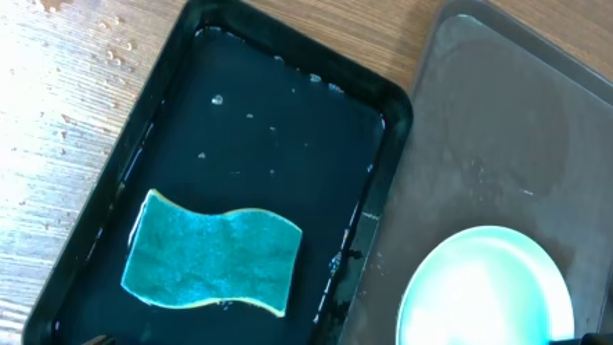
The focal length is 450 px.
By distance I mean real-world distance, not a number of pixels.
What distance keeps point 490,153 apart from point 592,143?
0.134m

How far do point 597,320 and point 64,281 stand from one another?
46.6 centimetres

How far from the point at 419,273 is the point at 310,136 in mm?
147

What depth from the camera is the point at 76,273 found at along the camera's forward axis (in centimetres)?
30.2

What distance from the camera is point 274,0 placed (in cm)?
38.3

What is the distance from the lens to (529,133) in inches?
16.81

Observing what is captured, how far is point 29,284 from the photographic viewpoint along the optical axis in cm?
30.5

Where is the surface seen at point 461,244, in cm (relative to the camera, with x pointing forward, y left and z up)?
(37.9, -13.6, -6.3)

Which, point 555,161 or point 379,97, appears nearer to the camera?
point 379,97

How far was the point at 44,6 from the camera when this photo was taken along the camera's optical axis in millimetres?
338

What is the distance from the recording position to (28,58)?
0.329 meters

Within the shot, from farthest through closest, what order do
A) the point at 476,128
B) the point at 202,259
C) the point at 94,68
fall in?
the point at 476,128, the point at 94,68, the point at 202,259

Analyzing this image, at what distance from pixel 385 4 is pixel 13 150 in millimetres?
313

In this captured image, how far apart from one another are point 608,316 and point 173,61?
465 millimetres

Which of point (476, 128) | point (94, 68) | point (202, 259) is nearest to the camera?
point (202, 259)

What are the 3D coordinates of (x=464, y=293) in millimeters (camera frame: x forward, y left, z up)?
(380, -140, -106)

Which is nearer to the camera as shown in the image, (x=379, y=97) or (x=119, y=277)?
(x=119, y=277)

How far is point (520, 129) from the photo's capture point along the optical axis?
424 mm

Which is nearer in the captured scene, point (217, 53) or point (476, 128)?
point (217, 53)

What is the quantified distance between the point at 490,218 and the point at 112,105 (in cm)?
32.6

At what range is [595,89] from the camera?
454 millimetres

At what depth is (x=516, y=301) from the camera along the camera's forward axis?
392mm

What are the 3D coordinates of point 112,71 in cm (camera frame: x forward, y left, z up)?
(34.2, 13.8, 7.2)
